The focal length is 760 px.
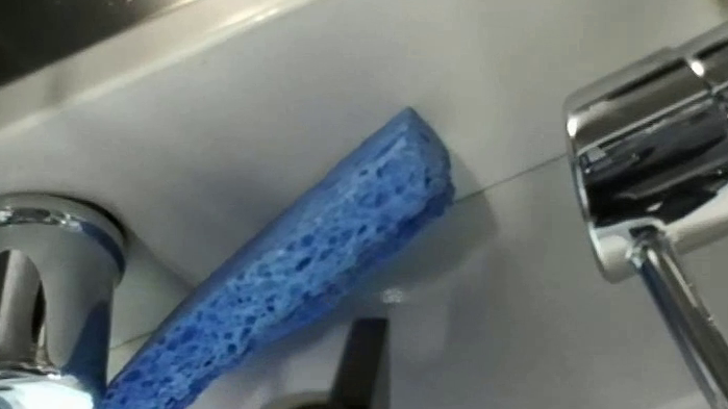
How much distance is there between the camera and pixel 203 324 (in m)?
0.206

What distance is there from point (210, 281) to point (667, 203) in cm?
13.9

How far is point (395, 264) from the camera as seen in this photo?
0.873 ft

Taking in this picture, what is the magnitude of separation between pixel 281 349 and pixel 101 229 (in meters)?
0.069

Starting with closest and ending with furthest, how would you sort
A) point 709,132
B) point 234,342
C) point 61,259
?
point 709,132 < point 234,342 < point 61,259

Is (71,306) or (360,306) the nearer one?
(71,306)

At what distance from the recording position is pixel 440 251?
0.263 meters

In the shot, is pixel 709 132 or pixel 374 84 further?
pixel 374 84

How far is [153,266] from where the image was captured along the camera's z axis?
0.264 m

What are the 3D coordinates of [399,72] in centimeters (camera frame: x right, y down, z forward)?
(1.1, -3.8, 22.7)

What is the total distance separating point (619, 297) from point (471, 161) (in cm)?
6.8

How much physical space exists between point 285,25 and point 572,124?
0.081m

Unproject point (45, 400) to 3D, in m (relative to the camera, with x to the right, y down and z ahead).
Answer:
(-0.082, 0.051, 0.206)

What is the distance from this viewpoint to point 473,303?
24.7cm

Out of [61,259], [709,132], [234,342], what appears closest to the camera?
[709,132]

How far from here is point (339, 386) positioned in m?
0.126

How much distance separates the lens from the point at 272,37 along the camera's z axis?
0.212 meters

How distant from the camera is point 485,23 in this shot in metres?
0.222

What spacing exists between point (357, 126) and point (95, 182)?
78 mm

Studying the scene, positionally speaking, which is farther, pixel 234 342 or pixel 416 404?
pixel 416 404

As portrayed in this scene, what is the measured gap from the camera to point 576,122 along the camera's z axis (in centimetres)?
17.8

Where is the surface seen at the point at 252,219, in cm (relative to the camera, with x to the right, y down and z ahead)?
(-3.6, 0.5, 25.8)

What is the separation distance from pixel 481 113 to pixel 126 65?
0.105 metres
